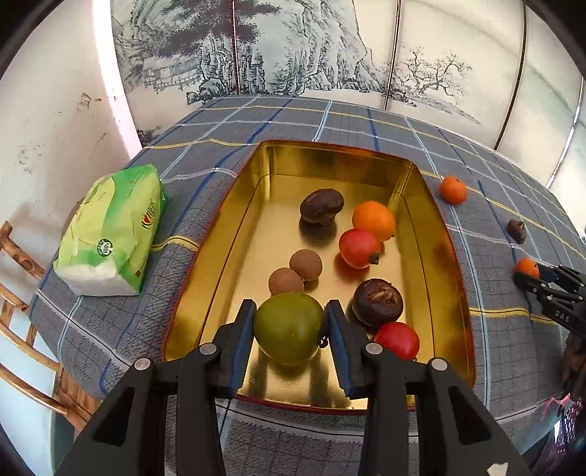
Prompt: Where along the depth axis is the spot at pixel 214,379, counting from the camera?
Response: around 6.5 centimeters

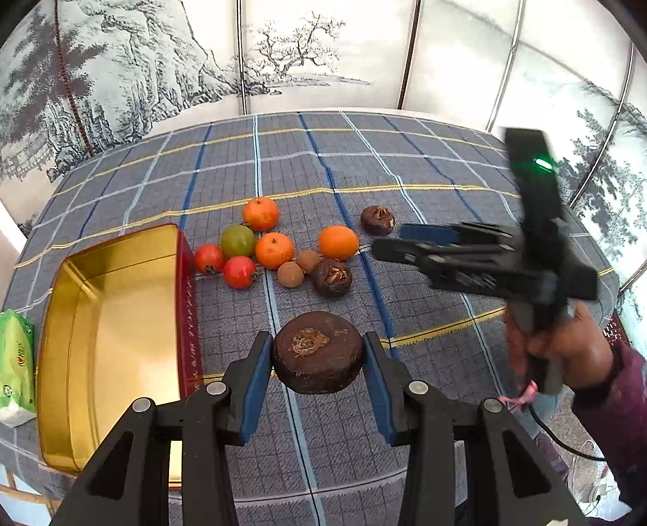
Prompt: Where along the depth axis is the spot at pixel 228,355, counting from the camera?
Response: around 20.4 centimeters

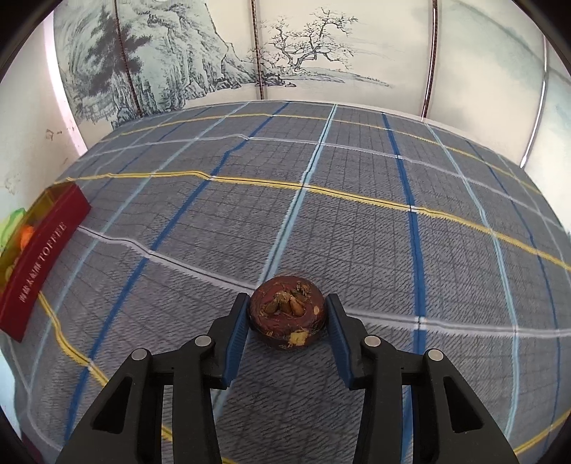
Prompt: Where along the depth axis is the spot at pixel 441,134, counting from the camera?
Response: around 33.1 centimeters

